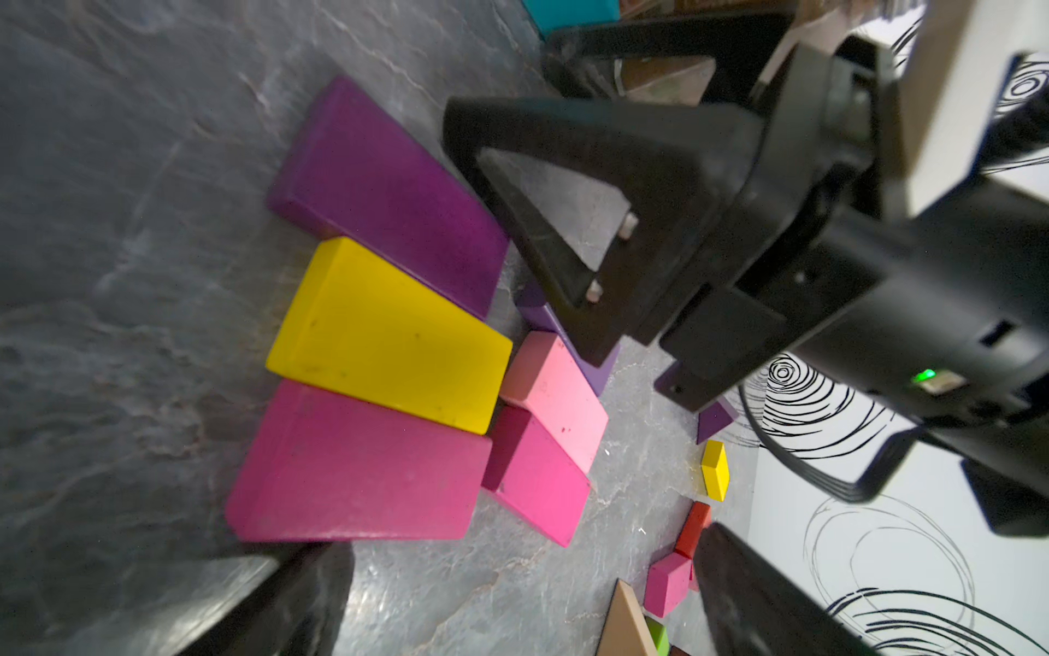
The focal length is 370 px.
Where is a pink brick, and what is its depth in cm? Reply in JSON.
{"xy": [351, 470], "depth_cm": 8.3}
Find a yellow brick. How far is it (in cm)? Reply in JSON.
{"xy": [377, 340], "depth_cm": 8.6}
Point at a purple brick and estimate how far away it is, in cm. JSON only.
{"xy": [362, 185], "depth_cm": 8.1}
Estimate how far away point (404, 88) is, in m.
0.102
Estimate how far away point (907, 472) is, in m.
0.592
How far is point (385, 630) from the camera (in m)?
0.109
